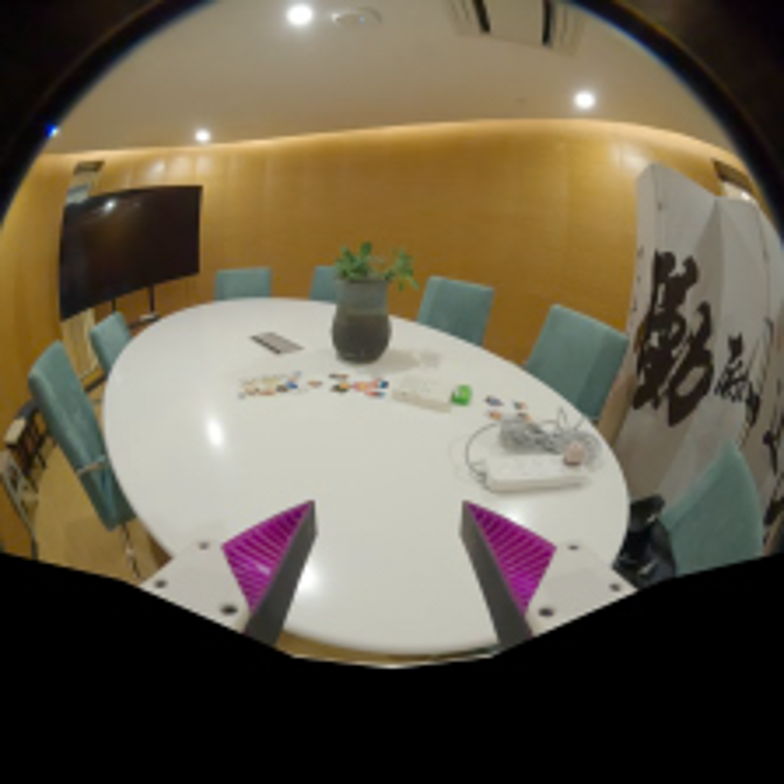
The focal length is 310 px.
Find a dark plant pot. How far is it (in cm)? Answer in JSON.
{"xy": [362, 327], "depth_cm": 94.0}
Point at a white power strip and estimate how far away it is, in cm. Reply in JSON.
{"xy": [509, 470], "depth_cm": 53.5}
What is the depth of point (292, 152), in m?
2.73
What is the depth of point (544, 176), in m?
1.98
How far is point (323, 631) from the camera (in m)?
0.28
